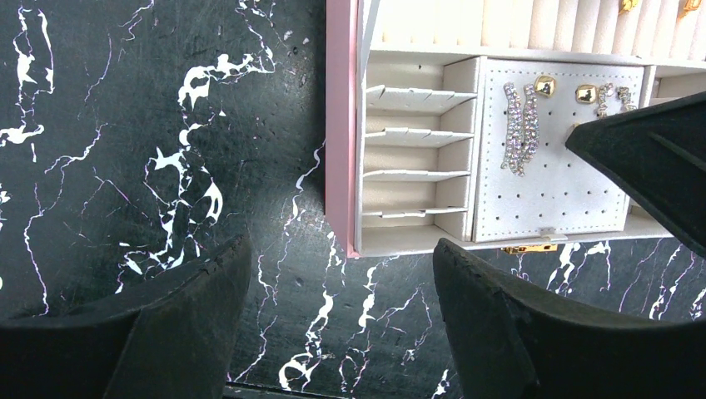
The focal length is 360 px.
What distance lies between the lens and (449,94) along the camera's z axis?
177 millimetres

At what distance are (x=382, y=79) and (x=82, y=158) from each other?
0.19m

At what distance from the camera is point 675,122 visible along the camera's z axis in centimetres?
14.0

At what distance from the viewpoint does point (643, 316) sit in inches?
13.97

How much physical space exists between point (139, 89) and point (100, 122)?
1.24 inches

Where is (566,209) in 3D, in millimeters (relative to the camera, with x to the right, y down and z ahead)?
(128, 4, 207)

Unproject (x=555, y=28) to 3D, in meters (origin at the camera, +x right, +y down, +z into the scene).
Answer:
(0.113, -0.094, 0.192)

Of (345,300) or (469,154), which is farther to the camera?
(345,300)

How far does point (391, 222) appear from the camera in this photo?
0.665 ft

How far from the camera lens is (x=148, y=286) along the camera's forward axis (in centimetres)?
9.2

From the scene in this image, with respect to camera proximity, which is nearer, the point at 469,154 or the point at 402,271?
the point at 469,154

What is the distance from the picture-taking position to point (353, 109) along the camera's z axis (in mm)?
168

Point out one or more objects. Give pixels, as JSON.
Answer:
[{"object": "pink box", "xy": [340, 125]}]

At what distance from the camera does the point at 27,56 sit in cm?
20.2

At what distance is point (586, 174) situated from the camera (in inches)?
8.12

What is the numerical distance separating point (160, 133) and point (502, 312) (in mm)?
221

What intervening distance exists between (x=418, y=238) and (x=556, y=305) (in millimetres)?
119

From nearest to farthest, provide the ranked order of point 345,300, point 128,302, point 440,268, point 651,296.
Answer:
point 128,302 < point 440,268 < point 345,300 < point 651,296
